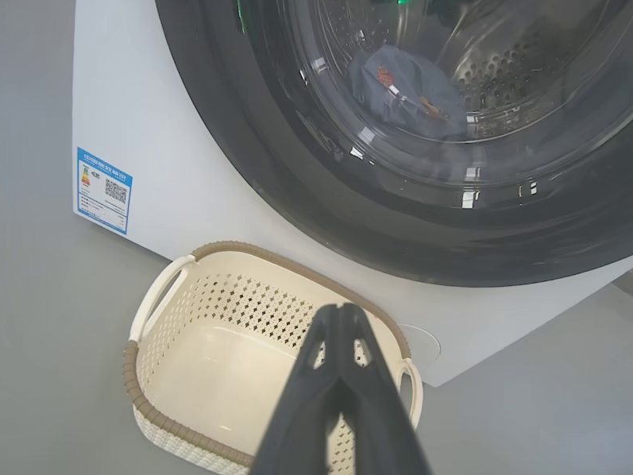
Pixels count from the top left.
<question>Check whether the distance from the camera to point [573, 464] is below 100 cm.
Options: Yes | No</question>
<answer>Yes</answer>
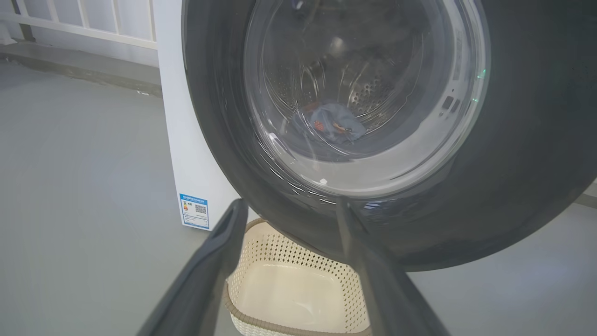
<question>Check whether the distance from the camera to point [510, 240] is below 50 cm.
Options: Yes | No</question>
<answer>Yes</answer>
